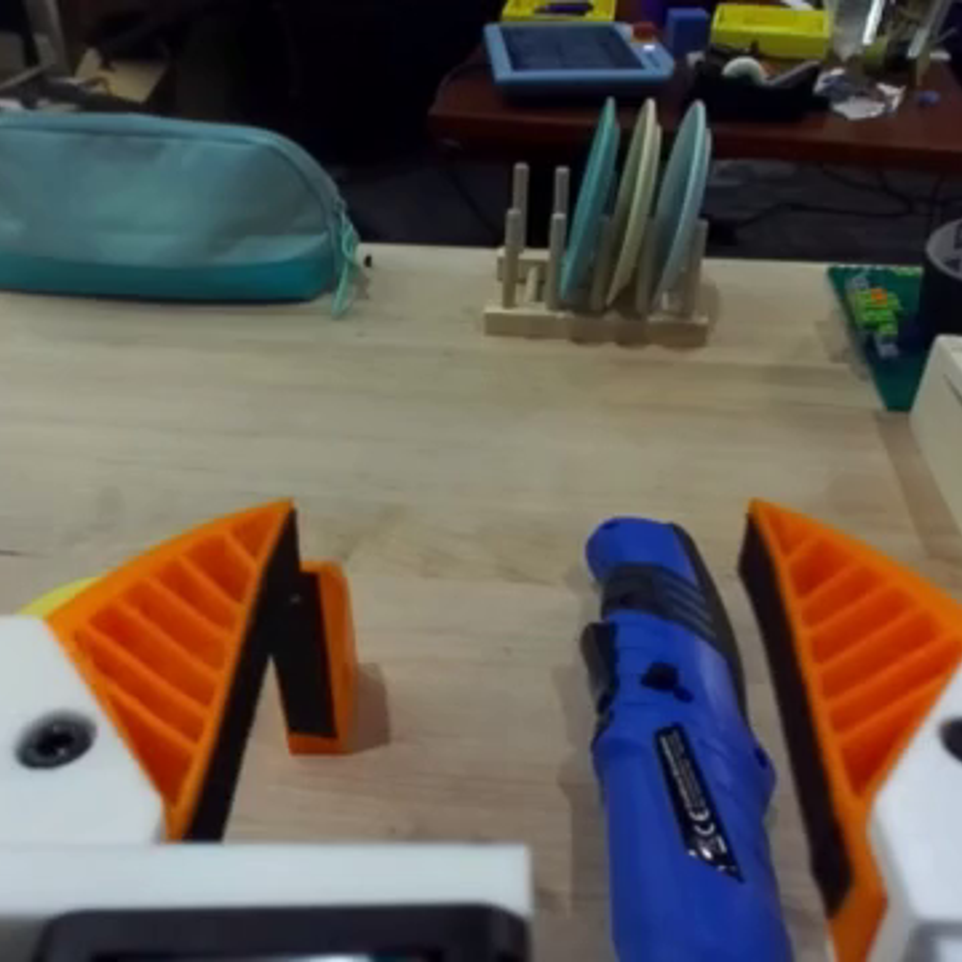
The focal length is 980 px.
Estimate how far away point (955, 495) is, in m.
0.444
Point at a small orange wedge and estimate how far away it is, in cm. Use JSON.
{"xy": [316, 656], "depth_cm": 30.7}
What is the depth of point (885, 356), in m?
0.531
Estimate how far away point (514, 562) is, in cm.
41.7
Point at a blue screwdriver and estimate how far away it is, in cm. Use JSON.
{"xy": [680, 722], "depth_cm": 30.0}
